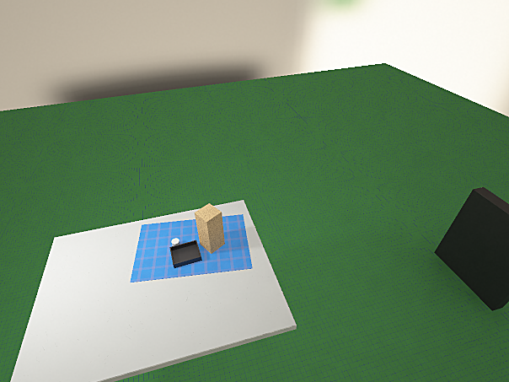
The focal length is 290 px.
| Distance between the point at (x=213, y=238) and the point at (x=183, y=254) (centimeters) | 15 |
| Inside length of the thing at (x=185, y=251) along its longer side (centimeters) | 10 |
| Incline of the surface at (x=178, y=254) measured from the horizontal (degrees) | 1 |
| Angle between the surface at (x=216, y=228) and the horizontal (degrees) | 90 |
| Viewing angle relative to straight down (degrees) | 51 |
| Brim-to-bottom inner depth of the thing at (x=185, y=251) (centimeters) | 2 |
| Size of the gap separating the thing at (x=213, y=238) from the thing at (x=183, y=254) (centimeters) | 1 |
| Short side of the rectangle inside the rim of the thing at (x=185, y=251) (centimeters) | 8 |
